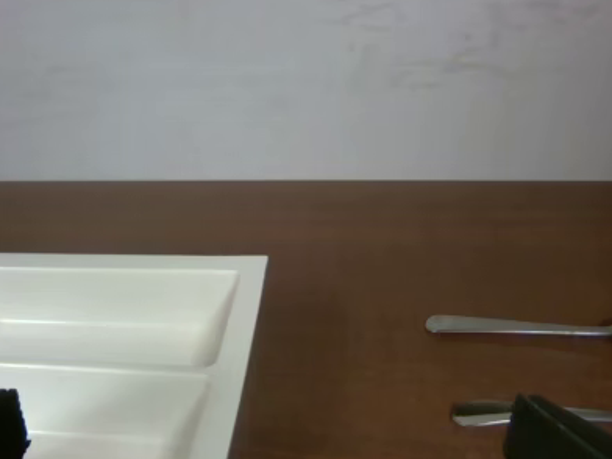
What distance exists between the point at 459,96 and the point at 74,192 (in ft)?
1.545

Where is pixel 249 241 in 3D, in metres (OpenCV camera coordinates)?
(-0.057, 0.012, 0.500)

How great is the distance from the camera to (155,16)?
1.794ft

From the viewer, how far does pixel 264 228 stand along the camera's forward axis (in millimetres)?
522

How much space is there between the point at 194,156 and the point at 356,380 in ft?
1.265

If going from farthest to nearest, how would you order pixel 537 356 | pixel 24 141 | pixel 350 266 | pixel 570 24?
pixel 24 141
pixel 570 24
pixel 350 266
pixel 537 356

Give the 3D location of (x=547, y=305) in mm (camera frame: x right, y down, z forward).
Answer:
(183, 58, 404)

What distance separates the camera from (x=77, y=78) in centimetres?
58.4

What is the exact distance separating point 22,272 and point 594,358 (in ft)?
1.348

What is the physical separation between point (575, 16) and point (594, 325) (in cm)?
32.2

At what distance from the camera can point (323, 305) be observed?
40.6 cm

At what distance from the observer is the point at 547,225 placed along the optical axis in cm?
51.4

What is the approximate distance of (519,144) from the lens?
59.2 cm

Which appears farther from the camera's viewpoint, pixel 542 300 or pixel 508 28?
pixel 508 28

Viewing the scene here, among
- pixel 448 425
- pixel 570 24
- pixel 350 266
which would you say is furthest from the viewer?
pixel 570 24

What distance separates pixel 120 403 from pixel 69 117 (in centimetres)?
44.7

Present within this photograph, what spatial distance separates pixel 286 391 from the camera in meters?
0.327

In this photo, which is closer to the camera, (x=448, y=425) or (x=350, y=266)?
(x=448, y=425)

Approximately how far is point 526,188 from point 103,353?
479mm

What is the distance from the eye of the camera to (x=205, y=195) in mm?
597

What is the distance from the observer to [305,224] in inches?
20.76

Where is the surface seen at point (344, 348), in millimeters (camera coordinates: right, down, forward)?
(26, 85, 362)
